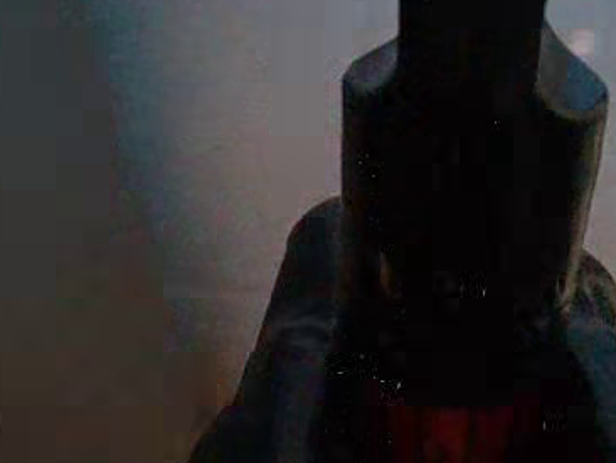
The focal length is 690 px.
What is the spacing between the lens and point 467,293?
0.064m

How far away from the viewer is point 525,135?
0.193 feet

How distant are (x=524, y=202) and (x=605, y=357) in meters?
0.020

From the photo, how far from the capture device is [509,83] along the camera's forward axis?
0.058 metres

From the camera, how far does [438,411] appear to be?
7.1cm

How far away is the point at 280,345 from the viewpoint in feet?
0.237

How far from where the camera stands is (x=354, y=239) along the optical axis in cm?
6.8

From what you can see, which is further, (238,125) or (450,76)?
(238,125)

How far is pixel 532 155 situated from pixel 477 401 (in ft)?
0.088

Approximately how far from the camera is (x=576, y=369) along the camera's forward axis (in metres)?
0.068

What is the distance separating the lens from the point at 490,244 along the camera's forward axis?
0.062 m

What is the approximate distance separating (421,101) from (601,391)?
3.3 centimetres

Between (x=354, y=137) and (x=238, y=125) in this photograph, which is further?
(x=238, y=125)

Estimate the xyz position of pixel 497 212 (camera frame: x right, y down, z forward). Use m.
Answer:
(0.017, -0.002, 0.061)

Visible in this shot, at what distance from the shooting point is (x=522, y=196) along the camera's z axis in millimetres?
60

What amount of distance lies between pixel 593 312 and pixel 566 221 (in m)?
0.019

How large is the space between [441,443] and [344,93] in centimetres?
3.9

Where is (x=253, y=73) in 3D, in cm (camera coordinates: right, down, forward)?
(-2.7, -7.9, 35.5)

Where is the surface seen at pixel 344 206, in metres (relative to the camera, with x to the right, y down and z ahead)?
(0.004, -0.002, 0.069)

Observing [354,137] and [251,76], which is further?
[251,76]

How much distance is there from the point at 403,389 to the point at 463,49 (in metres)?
0.035
